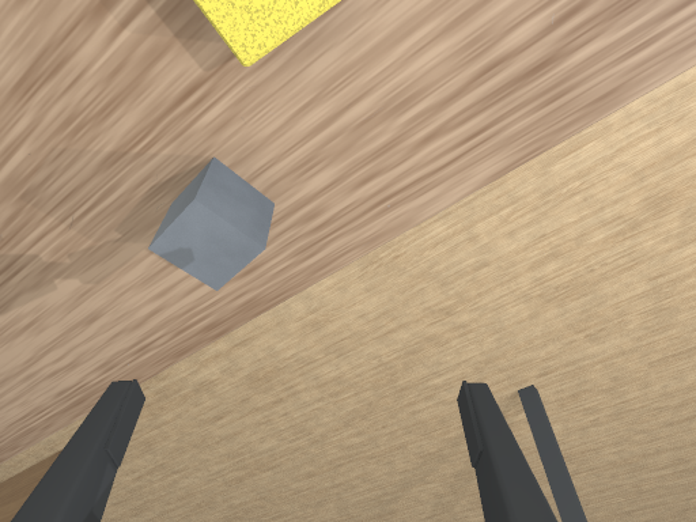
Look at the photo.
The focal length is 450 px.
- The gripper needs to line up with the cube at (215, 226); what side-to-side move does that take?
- Measured sideways from the fingers, the position of the cube at (215, 226) is 0.065m left.
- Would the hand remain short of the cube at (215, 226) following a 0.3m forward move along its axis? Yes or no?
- No
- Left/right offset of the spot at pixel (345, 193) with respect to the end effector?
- The TCP must translate sideways to align with the spot at pixel (345, 193), by 0.014m right.
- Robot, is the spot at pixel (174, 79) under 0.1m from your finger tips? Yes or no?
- No
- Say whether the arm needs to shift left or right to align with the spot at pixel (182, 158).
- In the photo, the spot at pixel (182, 158) is found to the left of the gripper.
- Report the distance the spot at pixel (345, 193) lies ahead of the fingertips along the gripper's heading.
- Only counting the approach direction, the spot at pixel (345, 193) is forward of the fingertip plane by 0.199m.
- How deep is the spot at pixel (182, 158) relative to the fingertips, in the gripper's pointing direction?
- The remaining forward travel before the fingers are even with the spot at pixel (182, 158) is 0.199m.
